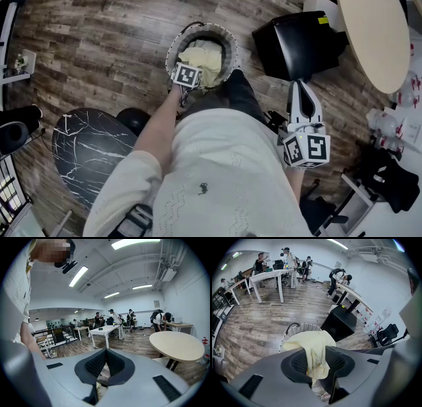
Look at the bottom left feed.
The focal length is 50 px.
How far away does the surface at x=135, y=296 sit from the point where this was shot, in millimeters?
3993 mm
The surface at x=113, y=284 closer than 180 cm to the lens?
No
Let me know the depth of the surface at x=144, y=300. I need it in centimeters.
362.7 cm
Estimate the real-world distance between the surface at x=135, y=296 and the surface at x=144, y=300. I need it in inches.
34.5 in
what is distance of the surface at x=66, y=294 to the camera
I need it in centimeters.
258.5 cm
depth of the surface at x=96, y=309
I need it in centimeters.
500.0 cm
